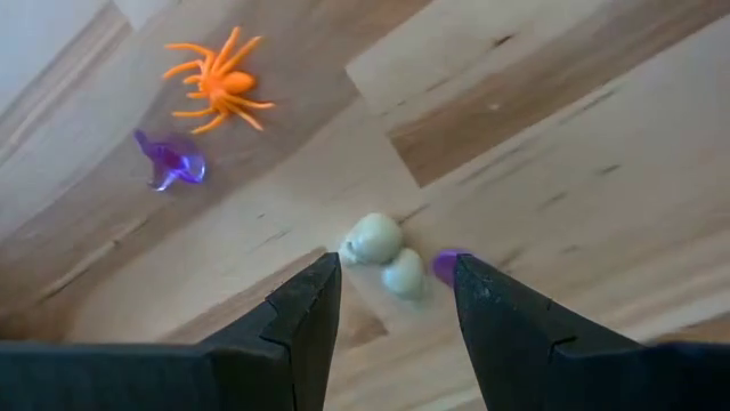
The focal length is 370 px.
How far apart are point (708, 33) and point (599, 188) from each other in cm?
4.5

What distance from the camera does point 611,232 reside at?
4.49 inches

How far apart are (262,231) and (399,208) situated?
0.161 ft

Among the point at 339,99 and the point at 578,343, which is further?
the point at 339,99

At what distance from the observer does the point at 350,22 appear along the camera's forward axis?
102 mm

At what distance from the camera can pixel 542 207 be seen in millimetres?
114

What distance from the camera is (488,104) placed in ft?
0.34

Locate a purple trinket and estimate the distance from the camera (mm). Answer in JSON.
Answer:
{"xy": [171, 163], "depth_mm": 124}

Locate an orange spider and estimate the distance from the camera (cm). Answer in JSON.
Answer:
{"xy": [220, 83], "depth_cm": 10.9}

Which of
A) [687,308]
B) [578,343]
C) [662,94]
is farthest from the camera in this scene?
[687,308]

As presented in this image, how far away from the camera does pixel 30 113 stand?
0.415 ft

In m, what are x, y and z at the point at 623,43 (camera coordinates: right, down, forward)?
(0.067, -0.043, 0.095)

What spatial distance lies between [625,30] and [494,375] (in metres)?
0.09

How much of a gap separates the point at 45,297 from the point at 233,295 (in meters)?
0.09

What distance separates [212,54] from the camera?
0.11m

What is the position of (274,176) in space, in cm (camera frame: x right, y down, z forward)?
(-3.1, -1.1, 12.2)

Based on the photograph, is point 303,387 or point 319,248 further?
point 319,248

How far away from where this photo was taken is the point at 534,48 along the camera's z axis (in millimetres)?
98

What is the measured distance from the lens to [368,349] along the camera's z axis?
0.473 ft
